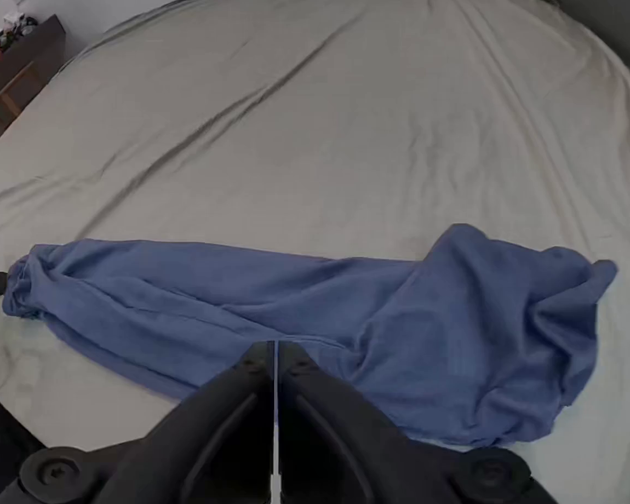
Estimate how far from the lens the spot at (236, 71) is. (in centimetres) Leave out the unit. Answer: 50.4
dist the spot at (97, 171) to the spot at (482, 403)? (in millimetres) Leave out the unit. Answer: 590
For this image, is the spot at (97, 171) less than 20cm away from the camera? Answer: no
